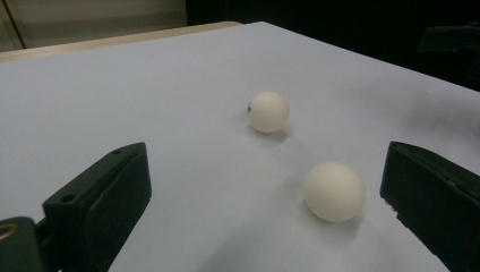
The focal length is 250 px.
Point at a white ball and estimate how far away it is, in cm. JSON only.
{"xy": [334, 185], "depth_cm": 15.4}
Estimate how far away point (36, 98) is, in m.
0.247
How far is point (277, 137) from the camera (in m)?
0.242
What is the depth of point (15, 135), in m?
0.203
